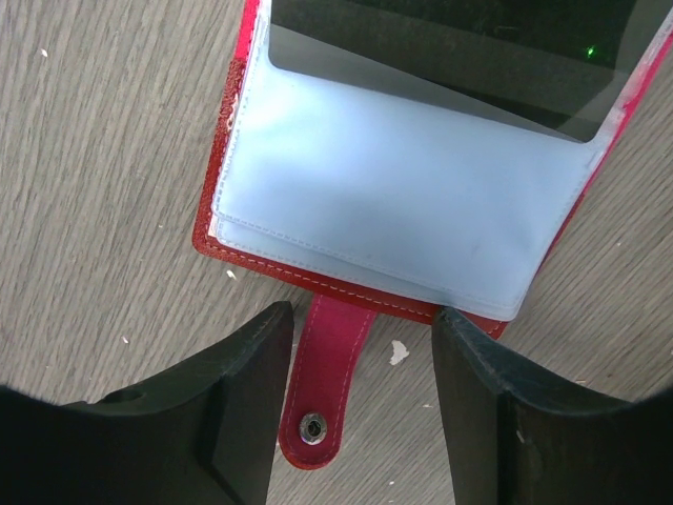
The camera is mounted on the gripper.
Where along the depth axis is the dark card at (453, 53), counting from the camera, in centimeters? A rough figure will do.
11 centimeters.
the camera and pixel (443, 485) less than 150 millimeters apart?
No.
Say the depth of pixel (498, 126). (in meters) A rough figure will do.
0.11 meters.
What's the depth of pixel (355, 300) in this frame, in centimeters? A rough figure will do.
14 centimeters.
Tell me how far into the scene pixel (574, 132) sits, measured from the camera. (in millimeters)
112 millimeters.
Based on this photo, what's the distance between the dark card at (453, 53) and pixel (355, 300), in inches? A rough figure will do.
3 inches.
